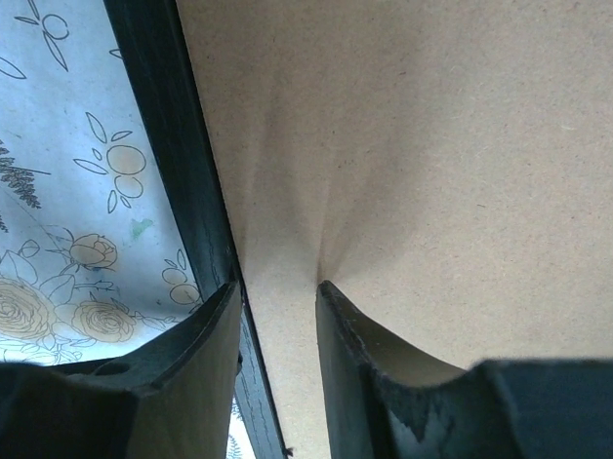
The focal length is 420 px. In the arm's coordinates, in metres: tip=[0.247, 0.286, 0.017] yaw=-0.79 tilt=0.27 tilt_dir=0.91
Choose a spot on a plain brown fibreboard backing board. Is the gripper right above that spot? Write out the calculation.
Plain brown fibreboard backing board: pixel (450, 136)
Where the gripper would land: (278, 283)
Gap right in the picture ≈ 0.049 m
Gap up in the picture ≈ 0.057 m
Picture right, in the arm's axes = (cos(yaw), sin(yaw)) = (cos(-0.79), sin(-0.79)) = (0.704, -0.710)
Picture up, in the arm's axes = (-sin(yaw), cos(yaw)) = (0.710, 0.704)
Move = gap right × picture right + gap up × picture up = 0.049 × (0.704, -0.710) + 0.057 × (0.710, 0.704) = (0.075, 0.005) m
Goal = tip + move = (0.247, 0.286) + (0.075, 0.005) = (0.322, 0.291) m
Length of the move = √(0.075² + 0.005²) = 0.075 m
Lined up (within 0.02 m)? 0.075 ≥ 0.02, so no
